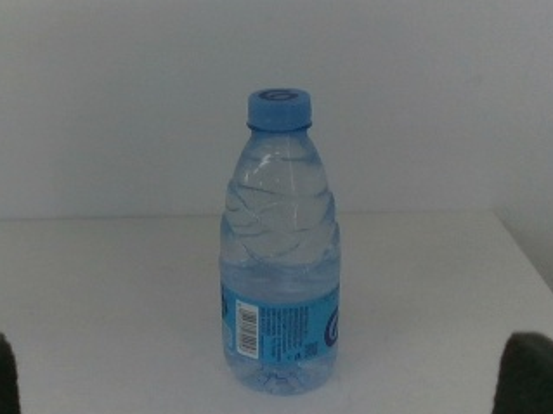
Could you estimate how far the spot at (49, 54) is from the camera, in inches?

23 in

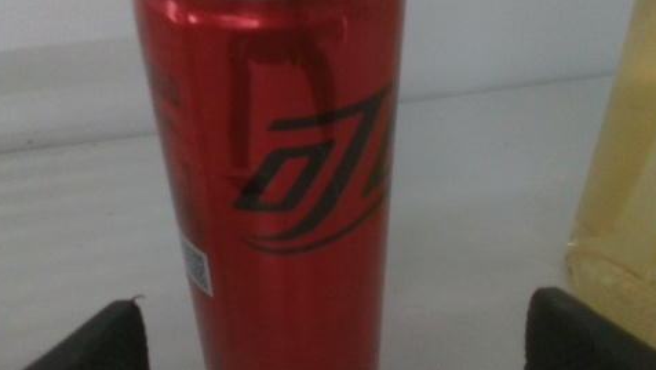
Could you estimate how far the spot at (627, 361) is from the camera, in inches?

3 in

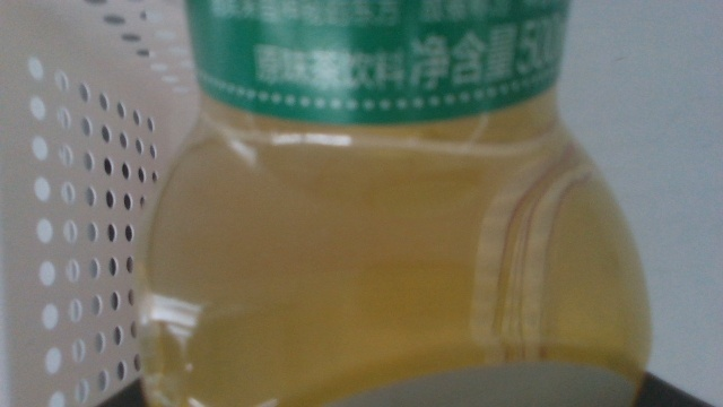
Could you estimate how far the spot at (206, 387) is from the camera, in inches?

3 in

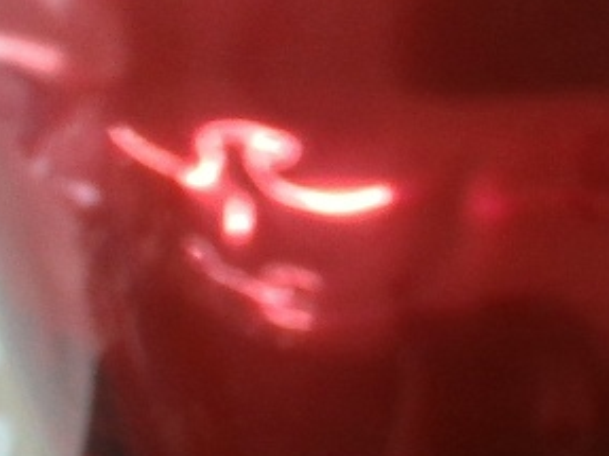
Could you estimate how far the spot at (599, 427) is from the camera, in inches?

7 in

